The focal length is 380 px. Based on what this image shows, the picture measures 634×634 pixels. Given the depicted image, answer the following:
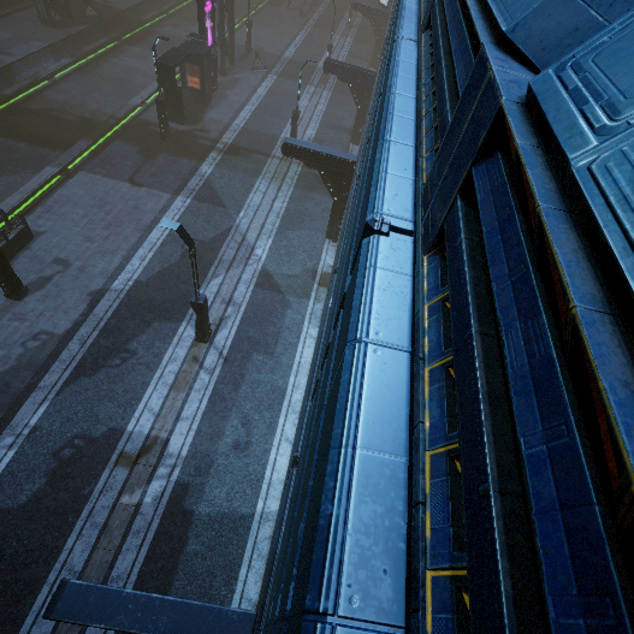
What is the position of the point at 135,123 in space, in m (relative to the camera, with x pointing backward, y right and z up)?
(-26.55, -11.74, 12.61)

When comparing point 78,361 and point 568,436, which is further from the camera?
point 78,361

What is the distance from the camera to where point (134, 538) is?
11696 millimetres

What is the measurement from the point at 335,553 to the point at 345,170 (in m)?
19.0

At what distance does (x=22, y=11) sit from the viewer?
1361 inches

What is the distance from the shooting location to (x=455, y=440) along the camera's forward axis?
171cm

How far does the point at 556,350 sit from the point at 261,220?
2210cm

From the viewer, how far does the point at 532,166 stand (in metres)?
1.51

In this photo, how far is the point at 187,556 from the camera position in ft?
37.9

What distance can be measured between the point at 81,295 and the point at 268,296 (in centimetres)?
784

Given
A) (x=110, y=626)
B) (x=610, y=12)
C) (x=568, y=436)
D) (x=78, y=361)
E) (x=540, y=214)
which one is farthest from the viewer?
(x=78, y=361)

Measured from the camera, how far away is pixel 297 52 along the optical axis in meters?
40.6

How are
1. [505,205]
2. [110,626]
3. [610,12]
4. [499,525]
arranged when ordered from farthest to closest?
[110,626]
[610,12]
[505,205]
[499,525]

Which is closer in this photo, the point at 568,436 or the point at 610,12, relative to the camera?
the point at 568,436

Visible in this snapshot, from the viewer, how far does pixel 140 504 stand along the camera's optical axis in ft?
40.4

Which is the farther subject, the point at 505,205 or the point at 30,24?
the point at 30,24

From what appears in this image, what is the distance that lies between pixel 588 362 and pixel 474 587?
2.68 feet

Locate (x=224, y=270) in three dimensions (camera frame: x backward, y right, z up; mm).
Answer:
(-19383, -4471, 2273)

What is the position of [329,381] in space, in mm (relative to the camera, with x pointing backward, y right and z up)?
(-3475, 121, -594)

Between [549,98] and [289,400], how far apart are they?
14473 mm

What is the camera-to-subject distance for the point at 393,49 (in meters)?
6.95

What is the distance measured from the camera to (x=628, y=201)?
109cm

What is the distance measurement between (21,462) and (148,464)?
12.3 ft
